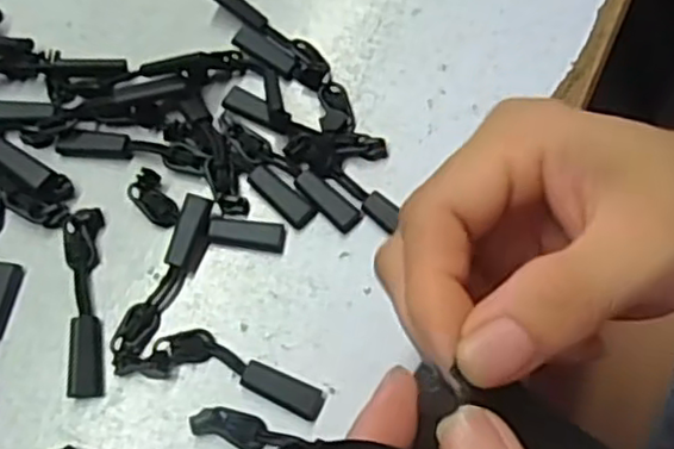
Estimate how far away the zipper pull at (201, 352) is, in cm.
23.6
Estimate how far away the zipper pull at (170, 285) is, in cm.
24.4
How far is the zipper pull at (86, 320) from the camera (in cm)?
24.3
